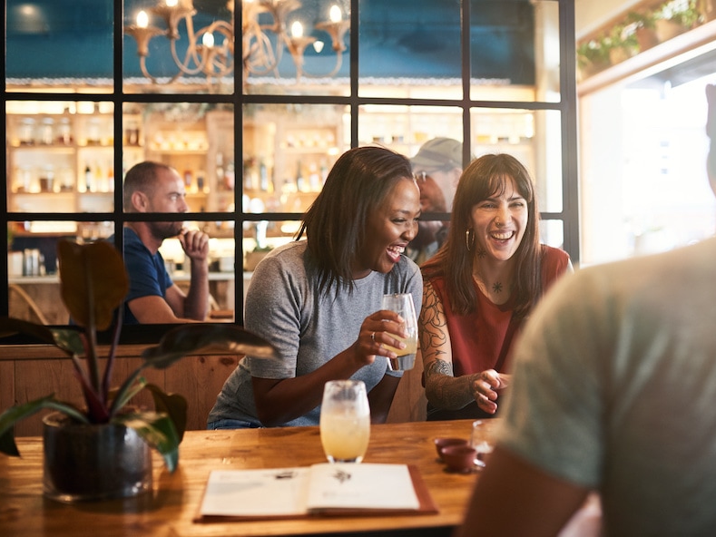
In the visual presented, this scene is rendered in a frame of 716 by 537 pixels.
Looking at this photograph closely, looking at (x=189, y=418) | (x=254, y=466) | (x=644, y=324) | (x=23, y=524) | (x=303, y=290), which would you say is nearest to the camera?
(x=644, y=324)

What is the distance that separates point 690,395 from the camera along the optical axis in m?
0.67

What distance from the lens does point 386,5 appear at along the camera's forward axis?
319 cm

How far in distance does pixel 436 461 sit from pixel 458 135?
2019 millimetres

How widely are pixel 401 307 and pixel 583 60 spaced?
4751 millimetres

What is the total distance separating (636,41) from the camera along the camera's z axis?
500 centimetres

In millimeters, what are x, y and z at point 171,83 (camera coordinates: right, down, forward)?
(-750, -742, 3140)

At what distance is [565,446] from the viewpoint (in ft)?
2.27

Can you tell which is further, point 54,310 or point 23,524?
point 54,310

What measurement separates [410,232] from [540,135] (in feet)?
4.65

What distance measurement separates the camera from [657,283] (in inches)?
26.5

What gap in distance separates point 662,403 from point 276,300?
4.63 feet

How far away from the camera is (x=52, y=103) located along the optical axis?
3.15 m

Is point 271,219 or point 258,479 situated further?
point 271,219

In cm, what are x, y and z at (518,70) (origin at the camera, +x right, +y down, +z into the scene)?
(68, -84, 328)

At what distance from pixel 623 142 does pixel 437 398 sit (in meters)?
5.50

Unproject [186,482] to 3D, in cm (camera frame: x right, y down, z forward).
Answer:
(-30, 38, 139)

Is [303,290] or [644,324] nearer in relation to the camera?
[644,324]

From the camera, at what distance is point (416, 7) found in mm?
3178

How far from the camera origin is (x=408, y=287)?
2.30 metres

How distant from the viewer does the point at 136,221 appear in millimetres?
3058

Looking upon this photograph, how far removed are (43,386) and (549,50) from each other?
2.45 metres

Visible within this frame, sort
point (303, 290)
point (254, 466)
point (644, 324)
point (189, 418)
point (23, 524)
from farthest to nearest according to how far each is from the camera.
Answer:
point (189, 418)
point (303, 290)
point (254, 466)
point (23, 524)
point (644, 324)
